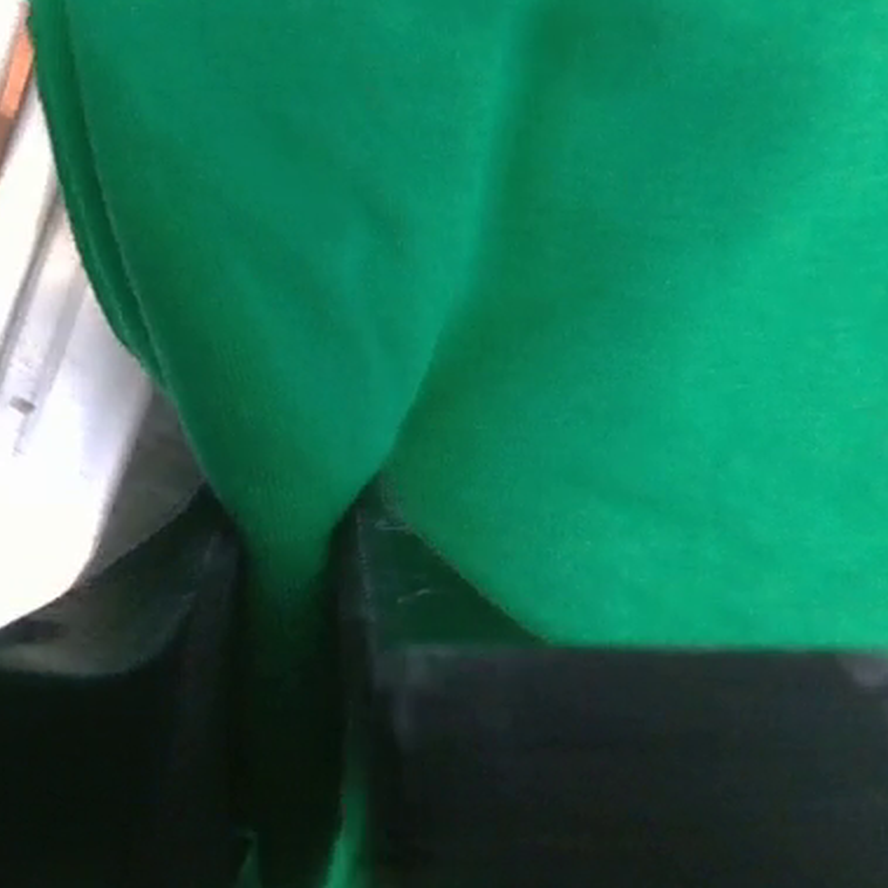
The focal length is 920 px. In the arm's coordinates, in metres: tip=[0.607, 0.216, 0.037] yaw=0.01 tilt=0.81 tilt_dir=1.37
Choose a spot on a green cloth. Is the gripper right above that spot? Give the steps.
Green cloth: at (589, 167)
Where the gripper would land: (306, 468)
Offset right in the image: about 0.048 m
Offset up in the image: about 0.051 m
Image right, in the arm's axes = (cos(yaw), sin(yaw)) = (cos(0.01), sin(0.01)) = (1.000, 0.010)
Image up, in the arm's axes = (-sin(yaw), cos(yaw)) = (-0.010, 1.000)
Move = offset right * image right + offset up * image up = 0.048 * (1.000, 0.010) + 0.051 * (-0.010, 1.000) = (0.047, 0.051) m
Target = tip + move = (0.607, 0.216) + (0.047, 0.051) = (0.654, 0.267) m
Distance to move = sqrt(0.047^2 + 0.051^2) = 0.069 m
Lined up (within 0.02 m)? 0.069 >= 0.02, so no
